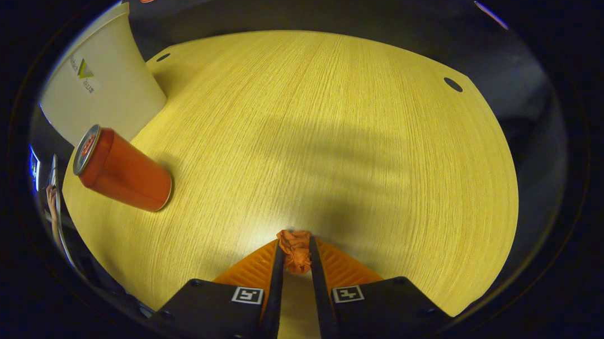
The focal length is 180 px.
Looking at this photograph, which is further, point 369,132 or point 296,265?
point 369,132

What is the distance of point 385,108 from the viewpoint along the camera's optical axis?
0.655 feet

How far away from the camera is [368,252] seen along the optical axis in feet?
0.453

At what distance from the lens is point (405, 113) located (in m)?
0.197

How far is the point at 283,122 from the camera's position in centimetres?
19.2

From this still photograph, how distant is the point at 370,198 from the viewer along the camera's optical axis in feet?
0.517

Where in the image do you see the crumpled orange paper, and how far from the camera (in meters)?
[296, 251], 0.122 meters

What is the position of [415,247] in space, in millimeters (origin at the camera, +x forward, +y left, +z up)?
(135, -113, -90)

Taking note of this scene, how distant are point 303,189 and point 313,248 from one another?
0.062 metres

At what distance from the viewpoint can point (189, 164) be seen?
174 mm

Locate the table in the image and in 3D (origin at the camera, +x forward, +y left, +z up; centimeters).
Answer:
(329, 123), at (19.0, -3.1, 5.7)

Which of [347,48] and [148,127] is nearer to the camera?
[148,127]

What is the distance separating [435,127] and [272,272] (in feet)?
0.859

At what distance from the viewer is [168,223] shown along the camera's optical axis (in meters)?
0.147

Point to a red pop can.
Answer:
[123, 170]

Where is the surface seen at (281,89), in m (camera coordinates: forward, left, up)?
(0.215, 0.027, 0.121)

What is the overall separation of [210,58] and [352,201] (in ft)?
1.309

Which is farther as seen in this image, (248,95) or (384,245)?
(248,95)

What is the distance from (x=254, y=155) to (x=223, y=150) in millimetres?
37

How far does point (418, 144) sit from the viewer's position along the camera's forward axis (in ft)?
0.586
